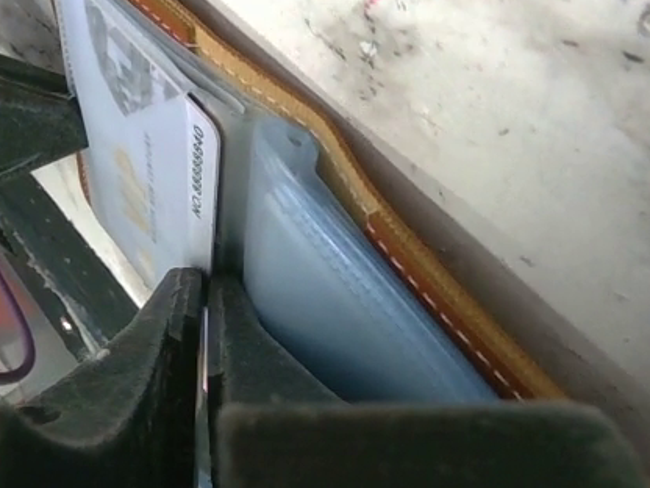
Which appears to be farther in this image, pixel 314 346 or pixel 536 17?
pixel 314 346

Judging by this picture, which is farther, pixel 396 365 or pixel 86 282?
pixel 86 282

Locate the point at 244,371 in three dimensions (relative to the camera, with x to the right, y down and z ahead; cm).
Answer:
(-1.1, 1.6, 8.8)

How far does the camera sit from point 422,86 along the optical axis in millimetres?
84

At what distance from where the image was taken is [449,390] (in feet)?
0.29

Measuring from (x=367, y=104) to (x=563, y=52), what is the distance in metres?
0.03

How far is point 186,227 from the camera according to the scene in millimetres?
134

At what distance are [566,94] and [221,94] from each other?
2.09 inches

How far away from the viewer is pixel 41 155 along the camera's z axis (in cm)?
15.9

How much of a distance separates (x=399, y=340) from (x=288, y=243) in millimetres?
23

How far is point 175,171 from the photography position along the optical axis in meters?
0.12

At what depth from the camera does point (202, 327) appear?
0.381 ft

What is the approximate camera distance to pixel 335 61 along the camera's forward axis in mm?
93

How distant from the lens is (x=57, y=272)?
300 mm

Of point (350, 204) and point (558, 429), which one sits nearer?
point (558, 429)

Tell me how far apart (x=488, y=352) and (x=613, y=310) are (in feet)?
0.05

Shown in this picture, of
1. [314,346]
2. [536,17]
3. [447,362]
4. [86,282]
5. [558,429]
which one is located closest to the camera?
[558,429]

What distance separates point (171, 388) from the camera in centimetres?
8.2

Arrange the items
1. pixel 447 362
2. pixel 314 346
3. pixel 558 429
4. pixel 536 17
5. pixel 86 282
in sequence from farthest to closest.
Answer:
pixel 86 282 > pixel 314 346 > pixel 447 362 > pixel 536 17 > pixel 558 429

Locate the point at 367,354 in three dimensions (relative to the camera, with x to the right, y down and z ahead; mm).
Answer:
(6, 15, 99)

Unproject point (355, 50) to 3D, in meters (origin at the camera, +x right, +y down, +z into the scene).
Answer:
(0.004, -0.025, 0.089)

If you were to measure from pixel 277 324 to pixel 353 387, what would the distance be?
0.02 metres
